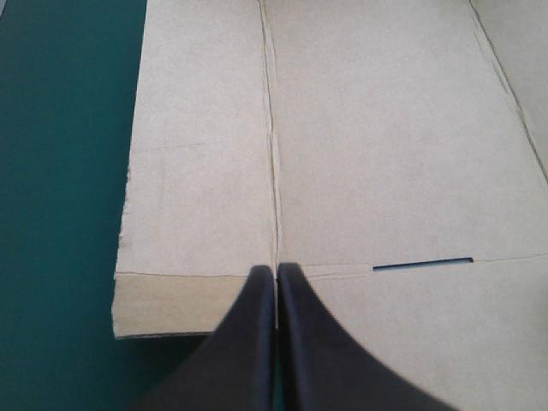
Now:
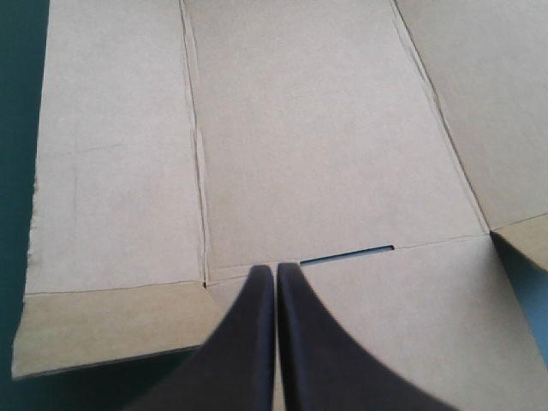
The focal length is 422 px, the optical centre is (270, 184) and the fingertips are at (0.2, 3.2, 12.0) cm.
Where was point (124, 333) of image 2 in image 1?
[209, 312]
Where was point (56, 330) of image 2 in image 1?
[147, 303]
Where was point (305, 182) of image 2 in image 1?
[379, 189]
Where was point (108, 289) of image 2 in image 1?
[188, 275]
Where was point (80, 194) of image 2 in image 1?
[167, 186]
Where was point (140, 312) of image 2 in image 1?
[221, 297]
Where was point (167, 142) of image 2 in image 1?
[245, 144]
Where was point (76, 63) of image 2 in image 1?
[167, 68]
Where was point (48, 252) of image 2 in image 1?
[137, 236]
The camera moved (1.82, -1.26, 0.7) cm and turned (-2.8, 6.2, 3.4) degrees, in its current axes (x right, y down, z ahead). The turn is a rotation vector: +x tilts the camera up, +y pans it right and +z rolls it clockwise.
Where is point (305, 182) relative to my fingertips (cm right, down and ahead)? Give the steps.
Match in image 1: (379, 189)
Lens distortion: small
With the camera's turn undone = (379, 189) rotated by (2.8, -6.2, -3.4) degrees = (331, 163)
Shift in x = 331 - 305 = 26 px
Pixels from centre = 331 - 270 = 61 px
Depth = (focal length · move right - pixels from centre · move ahead) / shift = (422 · 1.82 - 61 · 0.7) / 26 = (768.04 - 42.7) / 26 = 725.34 / 26 = 27.9 cm
Right of the camera = (x - centre x) · depth / focal length = (305 - 270) · 27.9 / 422 = 2.3 cm
Down from the camera = (y - centre y) · depth / focal length = (182 - 184) · 27.9 / 422 = -0.1 cm
Offset = (right, down, depth) - fingertips = (2.3, -0.1, 27.9) - (0.2, 3.2, 12.0) = (2.1, -3.3, 15.9) cm
If I closed now, would that point be between the fingertips? no
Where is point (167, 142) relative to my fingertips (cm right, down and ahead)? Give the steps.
Match in image 1: (245, 144)
Lens distortion: small
With the camera's turn undone = (245, 144) rotated by (2.8, -6.2, -3.4) degrees = (195, 125)
Shift in x = 195 - 167 = 28 px
Pixels from centre = 195 - 270 = -75 px
Depth = (focal length · move right - pixels from centre · move ahead) / shift = (422 · 1.82 - (-75) · 0.7) / 28 = (768.04 - (-52.5)) / 28 = 820.54 / 28 = 29.3 cm
Right of the camera = (x - centre x) · depth / focal length = (167 - 270) · 29.3 / 422 = -7.2 cm
Down from the camera = (y - centre y) · depth / focal length = (142 - 184) · 29.3 / 422 = -2.9 cm
Offset = (right, down, depth) - fingertips = (-7.2, -2.9, 29.3) - (0.2, 3.2, 12.0) = (-7.4, -6.1, 17.3) cm
If I closed now, would that point be between the fingertips? no
